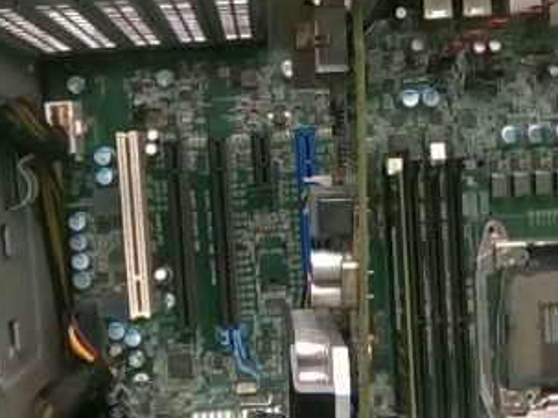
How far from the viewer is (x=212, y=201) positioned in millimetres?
343

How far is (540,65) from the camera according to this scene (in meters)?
0.343

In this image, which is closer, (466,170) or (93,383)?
(93,383)

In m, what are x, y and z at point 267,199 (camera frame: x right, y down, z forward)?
(-0.005, -0.004, 0.344)

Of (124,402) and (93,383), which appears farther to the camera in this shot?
(124,402)

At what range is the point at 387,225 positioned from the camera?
344mm

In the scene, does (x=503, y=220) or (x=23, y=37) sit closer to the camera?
(x=23, y=37)

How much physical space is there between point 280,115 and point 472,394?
163 millimetres

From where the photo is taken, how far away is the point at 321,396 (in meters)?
0.134

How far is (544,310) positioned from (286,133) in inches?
5.90

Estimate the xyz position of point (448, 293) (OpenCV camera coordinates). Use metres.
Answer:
(0.081, 0.040, 0.345)

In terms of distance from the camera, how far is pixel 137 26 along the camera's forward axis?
29.0 cm

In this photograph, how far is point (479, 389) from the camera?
0.348 meters

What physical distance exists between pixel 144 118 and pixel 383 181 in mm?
116

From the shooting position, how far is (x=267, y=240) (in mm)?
344

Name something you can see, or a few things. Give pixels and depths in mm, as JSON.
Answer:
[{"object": "gpu", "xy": [321, 413], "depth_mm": 133}, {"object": "motherboard", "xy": [231, 232], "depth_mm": 343}]

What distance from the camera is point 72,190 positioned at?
0.342m

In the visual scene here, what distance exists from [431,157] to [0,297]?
19.2 centimetres
